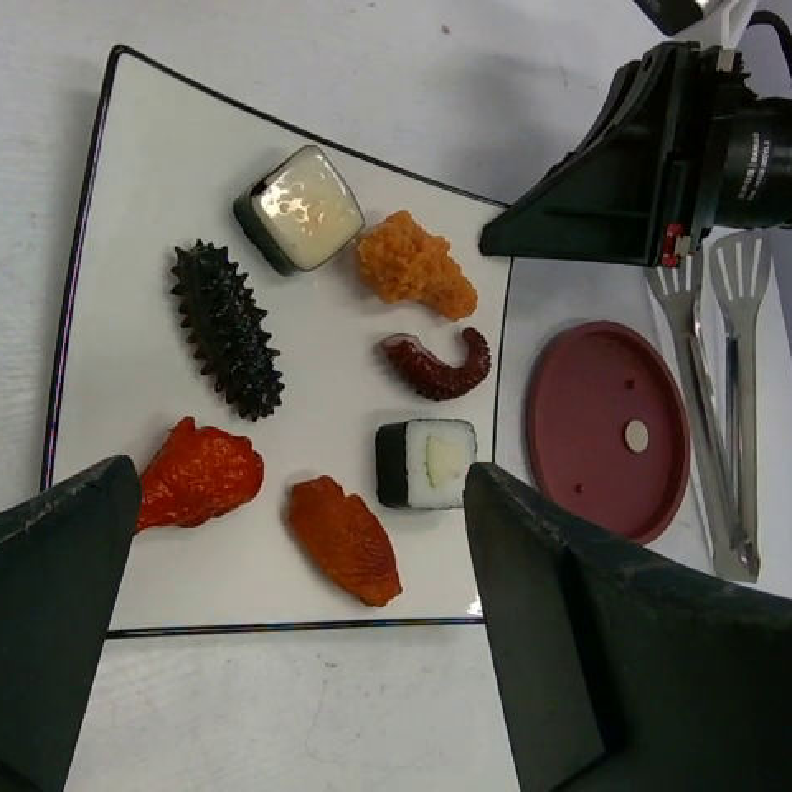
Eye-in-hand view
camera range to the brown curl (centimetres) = 31.6
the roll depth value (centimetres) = 29.2
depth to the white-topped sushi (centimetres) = 26.7
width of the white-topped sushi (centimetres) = 4.6
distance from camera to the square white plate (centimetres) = 28.8
